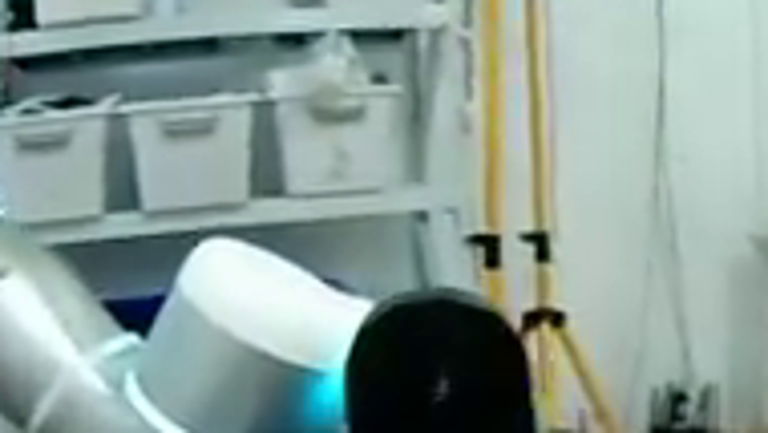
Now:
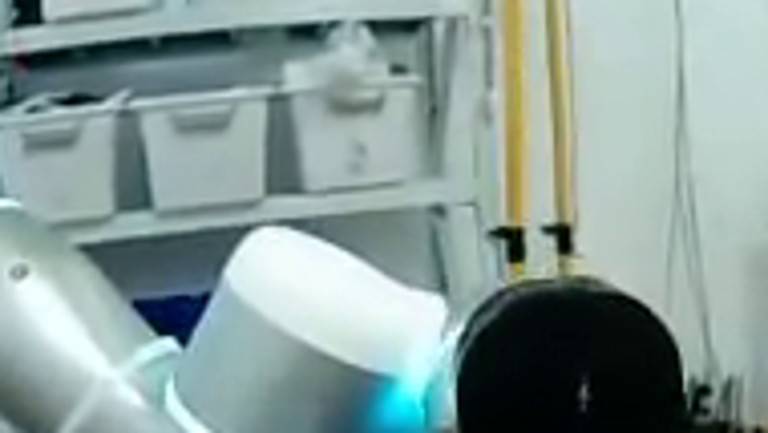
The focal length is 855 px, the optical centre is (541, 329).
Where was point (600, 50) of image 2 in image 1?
[582, 61]
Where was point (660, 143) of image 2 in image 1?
[640, 154]
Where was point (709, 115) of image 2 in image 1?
[689, 126]
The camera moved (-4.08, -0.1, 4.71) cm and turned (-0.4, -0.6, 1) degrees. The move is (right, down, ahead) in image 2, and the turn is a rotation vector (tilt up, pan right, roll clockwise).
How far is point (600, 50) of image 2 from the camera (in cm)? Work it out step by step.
In image 1: (582, 61)
Lens distortion: too large to triangulate
Depth by eye ≈ 243.0 cm
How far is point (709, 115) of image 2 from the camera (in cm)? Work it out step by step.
In image 1: (689, 126)
Lens distortion: too large to triangulate
Depth by eye ≈ 260.0 cm
